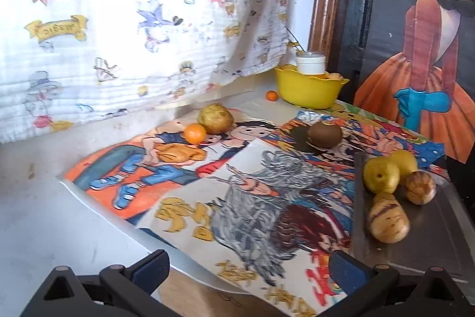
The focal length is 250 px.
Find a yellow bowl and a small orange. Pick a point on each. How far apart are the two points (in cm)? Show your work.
Yellow bowl: pixel (303, 90), depth ≈ 60.8 cm
Small orange: pixel (195, 131), depth ≈ 37.1 cm
Gap across the image ≈ 28.5 cm
Depth gap = 60.8 - 37.1 = 23.7 cm
Total distance = √(gap across the image² + depth gap²) = √(28.5² + 23.7²) = 37.1 cm
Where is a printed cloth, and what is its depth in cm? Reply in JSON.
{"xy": [91, 39], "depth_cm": 19.2}
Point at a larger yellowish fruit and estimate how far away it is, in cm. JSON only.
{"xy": [380, 171], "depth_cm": 29.8}
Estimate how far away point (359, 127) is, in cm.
52.9
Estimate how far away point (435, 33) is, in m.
0.62
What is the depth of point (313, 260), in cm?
20.0
